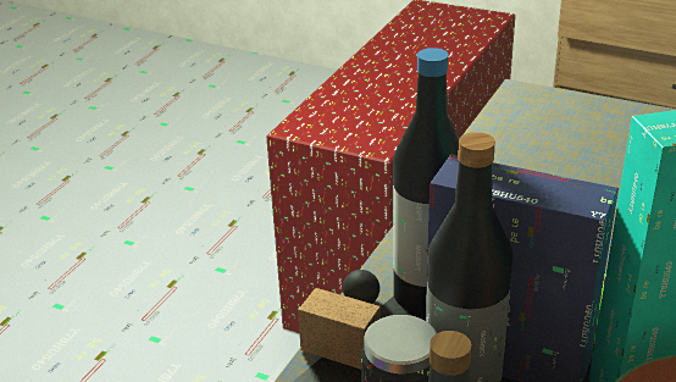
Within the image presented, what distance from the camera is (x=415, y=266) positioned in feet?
3.449

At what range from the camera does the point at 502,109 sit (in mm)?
1484

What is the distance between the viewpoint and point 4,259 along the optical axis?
8.907 ft

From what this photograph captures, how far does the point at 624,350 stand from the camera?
896 mm

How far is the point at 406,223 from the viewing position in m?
1.027

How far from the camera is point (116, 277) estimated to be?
8.620ft
